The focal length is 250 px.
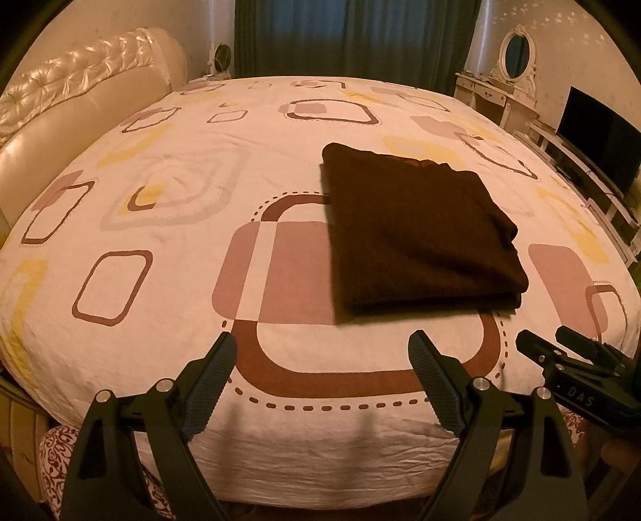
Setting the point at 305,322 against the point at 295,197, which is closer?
the point at 305,322

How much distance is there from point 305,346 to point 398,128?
0.559 metres

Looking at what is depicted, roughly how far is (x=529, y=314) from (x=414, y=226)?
0.553 ft

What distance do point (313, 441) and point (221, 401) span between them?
67 millimetres

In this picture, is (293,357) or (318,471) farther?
(293,357)

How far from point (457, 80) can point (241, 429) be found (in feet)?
10.803

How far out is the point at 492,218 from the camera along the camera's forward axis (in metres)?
0.219

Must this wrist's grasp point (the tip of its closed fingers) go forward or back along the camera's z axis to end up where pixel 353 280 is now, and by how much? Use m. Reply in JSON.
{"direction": "forward", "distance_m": 0.049}

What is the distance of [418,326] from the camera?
18.4 centimetres

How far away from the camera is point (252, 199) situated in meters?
0.281

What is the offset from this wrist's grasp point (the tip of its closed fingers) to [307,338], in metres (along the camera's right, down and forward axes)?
(-0.010, 0.016, 0.044)

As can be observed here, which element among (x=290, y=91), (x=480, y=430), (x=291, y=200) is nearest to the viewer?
(x=480, y=430)

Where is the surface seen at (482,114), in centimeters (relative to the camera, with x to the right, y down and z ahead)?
(160.5, -154.9, 168.9)

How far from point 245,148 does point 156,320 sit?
337 millimetres

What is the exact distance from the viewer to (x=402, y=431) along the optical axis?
13.3 cm

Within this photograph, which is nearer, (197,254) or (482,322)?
(482,322)

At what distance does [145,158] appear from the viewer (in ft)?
1.288

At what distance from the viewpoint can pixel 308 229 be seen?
0.816 feet

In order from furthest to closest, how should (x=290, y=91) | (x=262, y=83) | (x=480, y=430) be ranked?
(x=262, y=83)
(x=290, y=91)
(x=480, y=430)

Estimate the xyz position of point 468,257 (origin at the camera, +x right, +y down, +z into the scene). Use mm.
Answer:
(128, -10, 187)

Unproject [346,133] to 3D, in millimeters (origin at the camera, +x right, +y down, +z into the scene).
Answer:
(48, -276, 445)

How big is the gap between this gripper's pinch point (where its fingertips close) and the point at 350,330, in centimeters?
5.5

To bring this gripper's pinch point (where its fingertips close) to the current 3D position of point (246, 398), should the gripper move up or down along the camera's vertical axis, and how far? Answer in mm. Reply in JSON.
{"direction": "down", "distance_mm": 52}

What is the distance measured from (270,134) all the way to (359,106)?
14.72 inches

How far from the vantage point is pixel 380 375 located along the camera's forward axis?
6.22 inches

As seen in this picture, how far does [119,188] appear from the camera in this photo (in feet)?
1.043

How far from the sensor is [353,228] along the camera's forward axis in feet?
0.663
